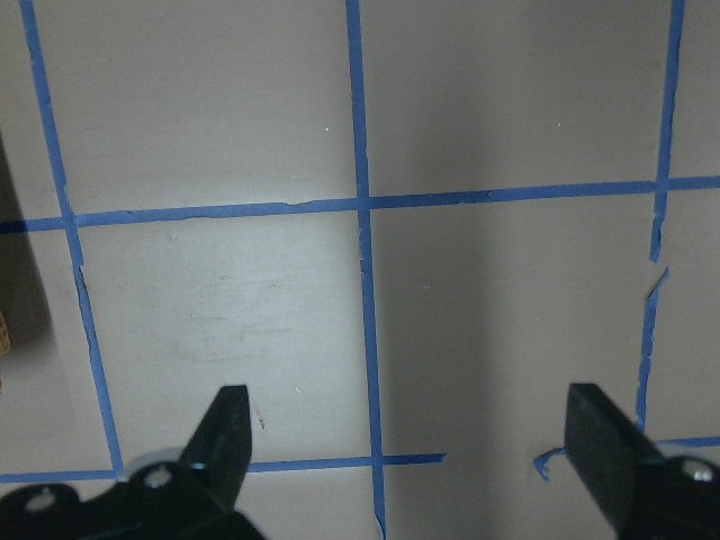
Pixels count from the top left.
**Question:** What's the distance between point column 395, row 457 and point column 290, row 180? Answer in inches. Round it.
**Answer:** 10

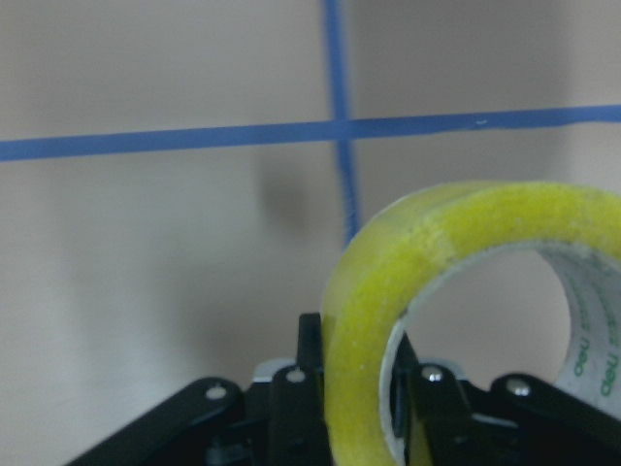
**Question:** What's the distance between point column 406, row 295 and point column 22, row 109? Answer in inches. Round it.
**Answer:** 9

